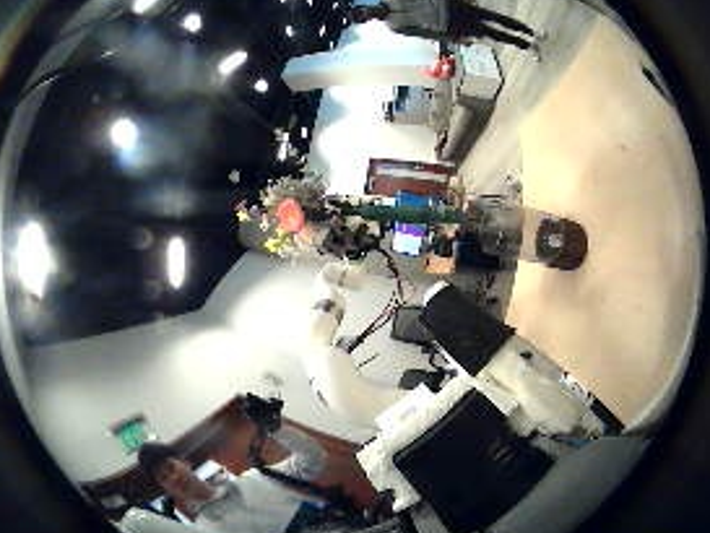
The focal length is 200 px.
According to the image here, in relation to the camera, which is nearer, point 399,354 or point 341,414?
point 341,414

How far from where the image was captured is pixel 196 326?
1.954 m

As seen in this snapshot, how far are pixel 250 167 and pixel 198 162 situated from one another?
119.0 cm

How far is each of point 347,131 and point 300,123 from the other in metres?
1.404

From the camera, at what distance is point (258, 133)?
2.990 meters

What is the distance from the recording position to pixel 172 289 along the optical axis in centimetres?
204.5

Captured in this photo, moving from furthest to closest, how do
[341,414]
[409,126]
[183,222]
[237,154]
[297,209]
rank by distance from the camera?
1. [409,126]
2. [237,154]
3. [183,222]
4. [297,209]
5. [341,414]

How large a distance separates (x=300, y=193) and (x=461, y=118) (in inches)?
122.53

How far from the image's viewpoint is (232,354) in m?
1.712

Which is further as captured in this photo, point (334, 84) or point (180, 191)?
point (334, 84)

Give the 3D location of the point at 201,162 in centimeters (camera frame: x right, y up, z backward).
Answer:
(-217.3, 143.6, -204.7)

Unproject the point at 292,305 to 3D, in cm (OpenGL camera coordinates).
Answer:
(-78.2, -50.3, -240.0)

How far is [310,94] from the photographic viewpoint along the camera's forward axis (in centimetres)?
405.6

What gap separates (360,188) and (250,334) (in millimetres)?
3424

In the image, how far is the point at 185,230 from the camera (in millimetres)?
2099

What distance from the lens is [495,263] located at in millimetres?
1473

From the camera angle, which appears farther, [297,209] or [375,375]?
[375,375]

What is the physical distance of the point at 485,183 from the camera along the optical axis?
7.422 ft

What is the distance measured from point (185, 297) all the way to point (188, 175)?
5.743 ft

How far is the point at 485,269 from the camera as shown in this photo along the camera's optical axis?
59.98 inches

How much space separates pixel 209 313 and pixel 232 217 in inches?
66.35

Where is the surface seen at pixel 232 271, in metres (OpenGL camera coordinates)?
(-2.025, -0.119, -2.921)

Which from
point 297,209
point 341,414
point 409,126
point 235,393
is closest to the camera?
point 341,414
